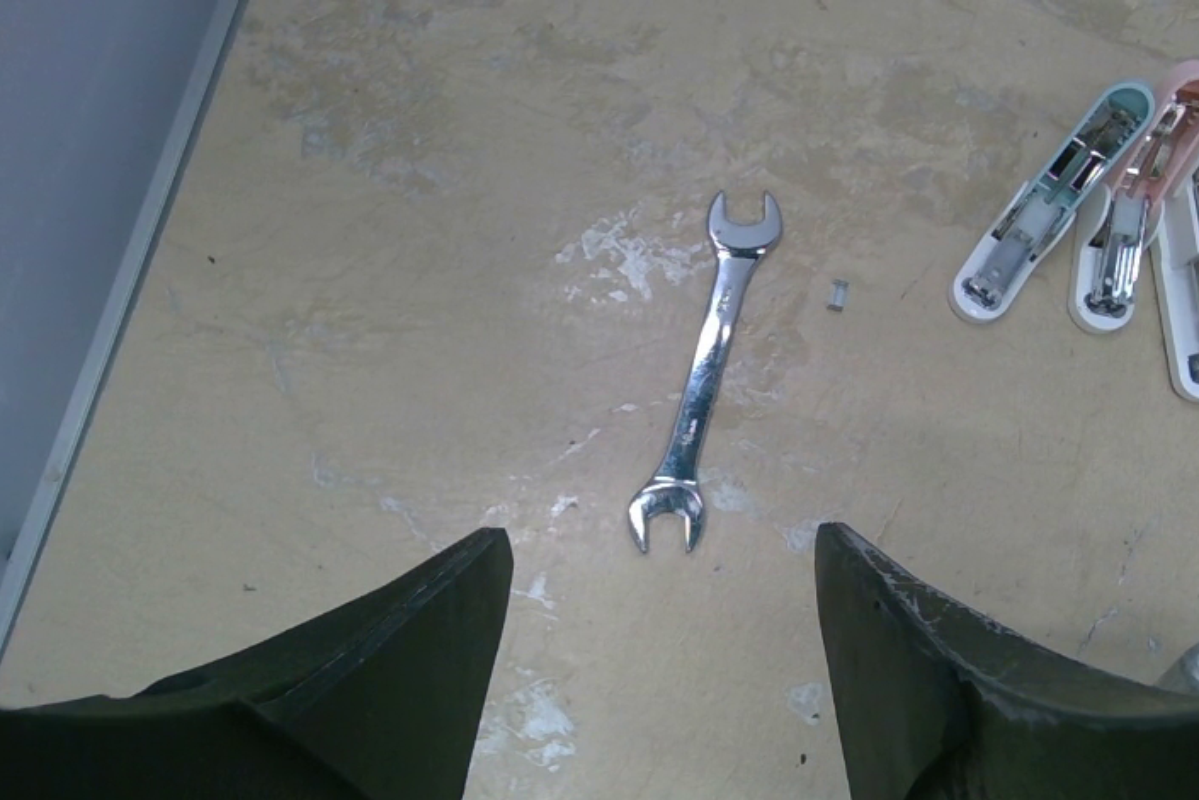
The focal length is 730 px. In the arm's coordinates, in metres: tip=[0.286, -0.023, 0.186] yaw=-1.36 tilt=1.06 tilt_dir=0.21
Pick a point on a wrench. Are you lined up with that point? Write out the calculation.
Wrench: pixel (742, 242)
Going straight down, the gripper lands at: (678, 562)
Gap right in the image ≈ 0.027 m
Gap up in the image ≈ 0.146 m
Image right, in the arm's axes = (cos(yaw), sin(yaw)) = (cos(-1.36), sin(-1.36)) = (0.209, -0.978)
Image up, in the arm's axes = (-sin(yaw), cos(yaw)) = (0.978, 0.209)
Move = gap right × image right + gap up × image up = 0.027 × (0.209, -0.978) + 0.146 × (0.978, 0.209) = (0.148, 0.004) m
Target = tip + move = (0.286, -0.023) + (0.148, 0.004) = (0.434, -0.019) m
Length of the move = √(0.148² + 0.004²) = 0.148 m
Lined up (within 0.02 m)? 0.148 ≥ 0.02, so no
